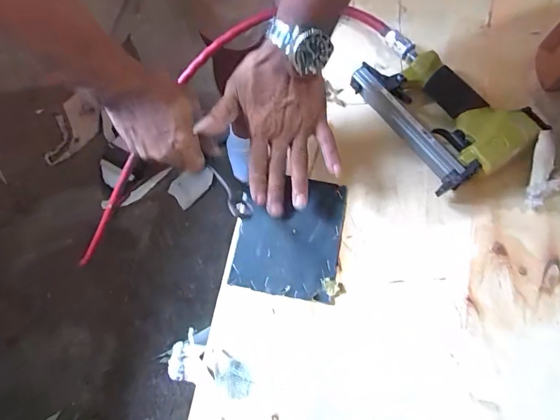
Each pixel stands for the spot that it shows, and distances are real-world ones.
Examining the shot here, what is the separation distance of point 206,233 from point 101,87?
0.61 metres

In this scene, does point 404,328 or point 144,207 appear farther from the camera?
point 144,207

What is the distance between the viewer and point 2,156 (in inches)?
39.78

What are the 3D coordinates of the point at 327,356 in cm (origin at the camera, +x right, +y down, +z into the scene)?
(4.8, 14.9, 36.6)

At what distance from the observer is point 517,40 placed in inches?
20.25

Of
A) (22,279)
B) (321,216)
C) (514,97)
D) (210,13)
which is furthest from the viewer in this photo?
(22,279)

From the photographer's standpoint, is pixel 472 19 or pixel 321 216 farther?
pixel 472 19

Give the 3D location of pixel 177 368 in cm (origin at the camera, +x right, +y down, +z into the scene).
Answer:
(-10.2, 15.7, 35.8)

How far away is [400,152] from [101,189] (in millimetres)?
815

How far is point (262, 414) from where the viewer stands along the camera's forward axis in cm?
34.8

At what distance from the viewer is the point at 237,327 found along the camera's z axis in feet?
1.22

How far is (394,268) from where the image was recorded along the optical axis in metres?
0.40

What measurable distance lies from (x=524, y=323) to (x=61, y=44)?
0.53 meters

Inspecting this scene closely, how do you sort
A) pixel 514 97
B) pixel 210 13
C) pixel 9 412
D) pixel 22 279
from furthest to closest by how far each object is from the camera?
pixel 22 279, pixel 9 412, pixel 210 13, pixel 514 97

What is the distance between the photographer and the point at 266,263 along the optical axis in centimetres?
39.5

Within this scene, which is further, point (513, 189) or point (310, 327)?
point (513, 189)

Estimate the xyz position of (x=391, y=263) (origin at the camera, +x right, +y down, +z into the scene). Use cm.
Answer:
(12.2, 5.8, 39.7)

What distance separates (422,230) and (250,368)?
9.34 inches

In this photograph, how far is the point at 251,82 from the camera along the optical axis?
1.210 ft

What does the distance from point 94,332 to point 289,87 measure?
81.5 cm

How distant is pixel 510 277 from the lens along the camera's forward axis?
39.3 centimetres

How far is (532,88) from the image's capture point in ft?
1.58

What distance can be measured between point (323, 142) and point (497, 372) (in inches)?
11.39
